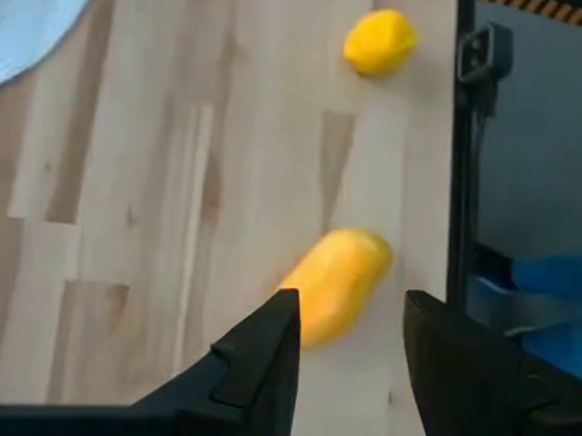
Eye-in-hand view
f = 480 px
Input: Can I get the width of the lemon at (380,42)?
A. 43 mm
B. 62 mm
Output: B
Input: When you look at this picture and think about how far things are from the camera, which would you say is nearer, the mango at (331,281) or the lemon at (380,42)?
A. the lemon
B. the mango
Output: B
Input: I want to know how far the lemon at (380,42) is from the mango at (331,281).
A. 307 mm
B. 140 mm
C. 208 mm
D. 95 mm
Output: C
